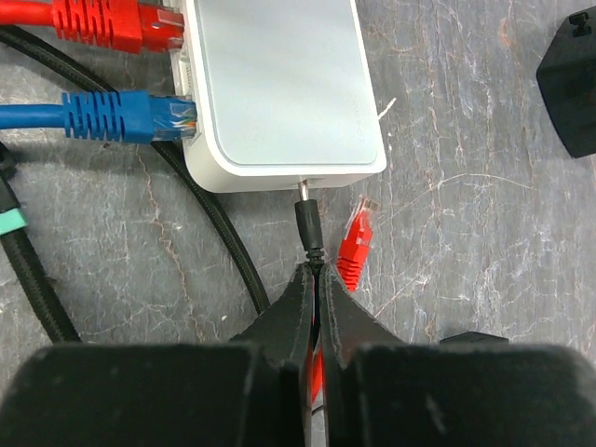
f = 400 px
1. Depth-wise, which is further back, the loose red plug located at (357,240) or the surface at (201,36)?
The loose red plug located at (357,240).
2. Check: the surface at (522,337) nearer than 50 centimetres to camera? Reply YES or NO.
YES.
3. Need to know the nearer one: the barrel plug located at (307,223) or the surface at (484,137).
The barrel plug located at (307,223).
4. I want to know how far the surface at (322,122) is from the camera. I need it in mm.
138 millimetres.
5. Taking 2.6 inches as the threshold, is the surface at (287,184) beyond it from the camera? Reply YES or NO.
YES.
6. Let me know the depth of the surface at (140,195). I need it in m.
0.144 metres.
